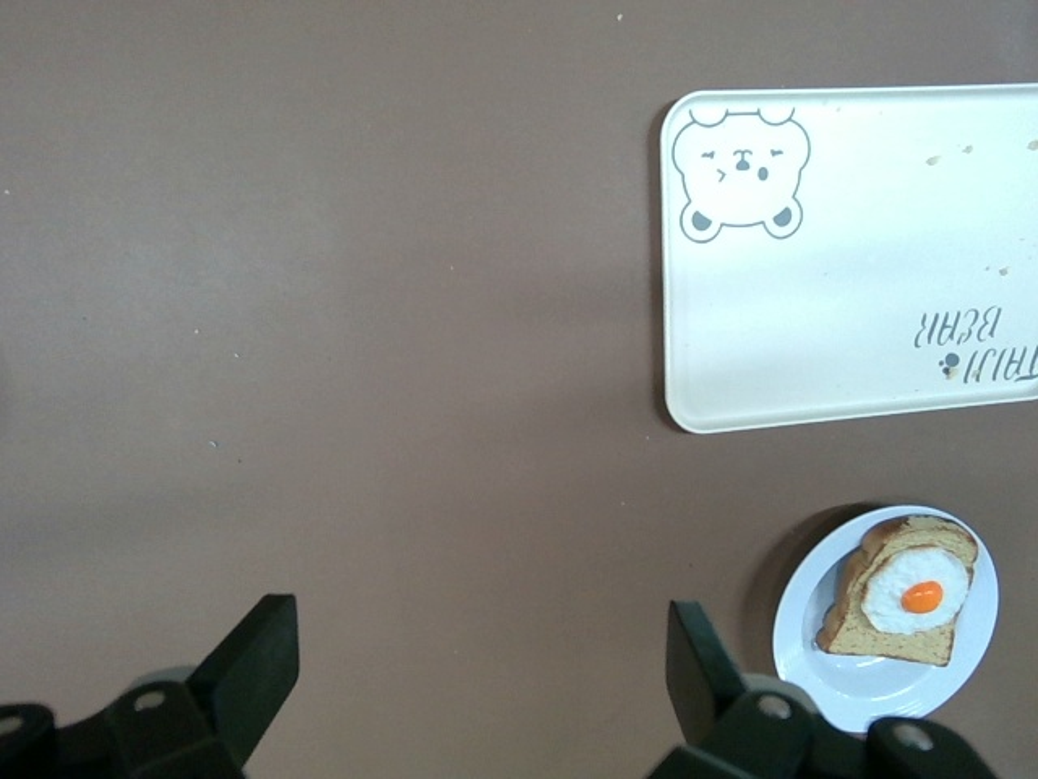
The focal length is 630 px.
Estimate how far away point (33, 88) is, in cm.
41.9
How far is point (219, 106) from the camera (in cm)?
43.7
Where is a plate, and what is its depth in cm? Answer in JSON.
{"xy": [855, 690], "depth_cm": 57.8}
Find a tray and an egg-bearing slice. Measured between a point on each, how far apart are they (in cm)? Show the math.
Tray: pixel (852, 228), depth ≈ 51.8 cm
Egg-bearing slice: pixel (917, 591), depth ≈ 53.0 cm
Offset across the image ≈ 31.2 cm
Depth offset = 53.0 - 51.8 = 1.2 cm
Total distance = √(offset across the image² + depth offset²) = √(31.2² + 1.2²) = 31.2 cm
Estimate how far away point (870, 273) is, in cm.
52.8
